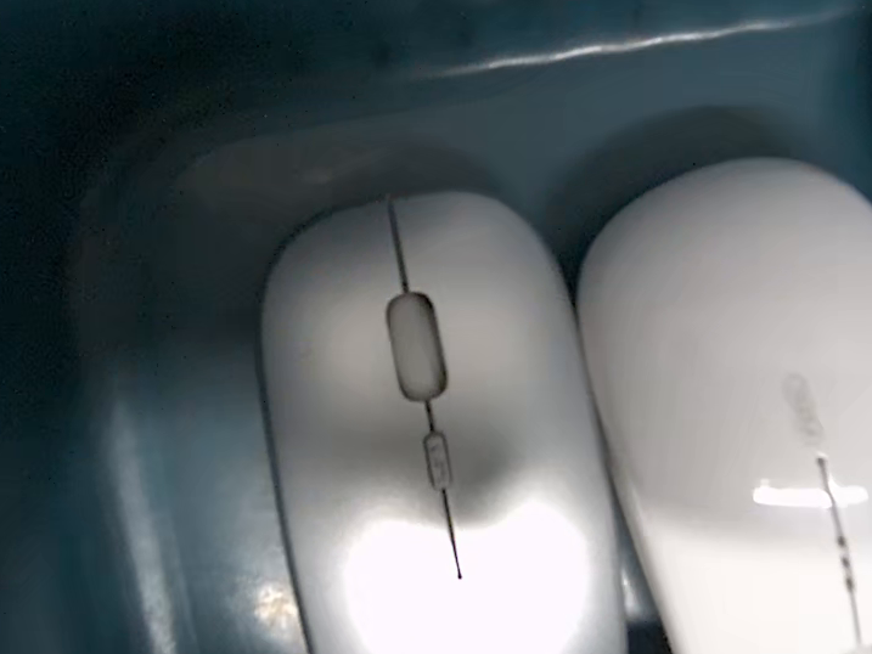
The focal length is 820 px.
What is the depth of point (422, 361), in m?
0.134
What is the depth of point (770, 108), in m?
0.153
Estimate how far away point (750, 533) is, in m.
0.134
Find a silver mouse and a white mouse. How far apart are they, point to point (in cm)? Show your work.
Silver mouse: at (438, 447), depth ≈ 13.4 cm
White mouse: at (770, 356), depth ≈ 13.0 cm
Difference across the image ≈ 5.5 cm
Depth difference = 13.4 − 13.0 = 0.4 cm
Straight-line distance = √(difference across the image² + depth difference²) = √(5.5² + 0.4²) = 5.5 cm
